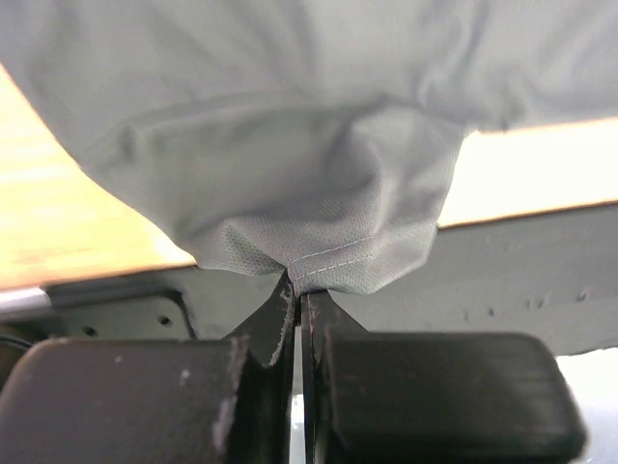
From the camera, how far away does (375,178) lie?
0.568 ft

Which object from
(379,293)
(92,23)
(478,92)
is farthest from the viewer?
(379,293)

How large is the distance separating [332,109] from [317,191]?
0.127ft

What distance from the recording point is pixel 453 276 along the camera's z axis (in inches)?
8.61

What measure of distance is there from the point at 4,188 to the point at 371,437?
21.2 cm

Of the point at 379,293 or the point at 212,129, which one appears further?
the point at 379,293

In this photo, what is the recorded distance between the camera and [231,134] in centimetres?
17.8

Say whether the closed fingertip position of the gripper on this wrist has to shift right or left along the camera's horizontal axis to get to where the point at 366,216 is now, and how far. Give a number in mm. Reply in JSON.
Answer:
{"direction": "right", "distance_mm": 28}

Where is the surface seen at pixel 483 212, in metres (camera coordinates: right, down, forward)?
(0.094, -0.012, 0.205)

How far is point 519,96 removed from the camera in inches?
7.07

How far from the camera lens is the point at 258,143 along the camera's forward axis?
18.1 cm

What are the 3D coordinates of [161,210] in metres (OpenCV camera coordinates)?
(-0.072, -0.012, 0.185)

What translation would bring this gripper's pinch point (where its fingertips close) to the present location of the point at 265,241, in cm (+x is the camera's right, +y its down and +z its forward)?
(-1.5, -1.5, 1.0)

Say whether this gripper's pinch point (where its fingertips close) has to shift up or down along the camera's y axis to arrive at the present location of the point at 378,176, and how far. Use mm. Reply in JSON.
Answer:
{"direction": "up", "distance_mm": 45}

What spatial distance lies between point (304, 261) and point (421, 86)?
0.329 feet

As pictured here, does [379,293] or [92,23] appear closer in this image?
[92,23]

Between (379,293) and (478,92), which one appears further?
(379,293)

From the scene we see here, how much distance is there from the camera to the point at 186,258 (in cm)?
20.0

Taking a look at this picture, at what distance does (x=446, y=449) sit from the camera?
2.9cm

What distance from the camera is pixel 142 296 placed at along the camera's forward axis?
0.204m

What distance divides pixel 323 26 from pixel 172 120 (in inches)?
3.13

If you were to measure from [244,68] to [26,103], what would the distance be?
9.6cm

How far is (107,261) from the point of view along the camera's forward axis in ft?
0.646

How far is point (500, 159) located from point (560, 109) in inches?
1.39

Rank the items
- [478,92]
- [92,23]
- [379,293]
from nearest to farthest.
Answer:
[92,23]
[478,92]
[379,293]

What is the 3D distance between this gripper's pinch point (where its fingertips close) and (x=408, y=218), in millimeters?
65

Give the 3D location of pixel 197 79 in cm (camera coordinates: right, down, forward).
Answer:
(-5.1, -7.0, 17.2)
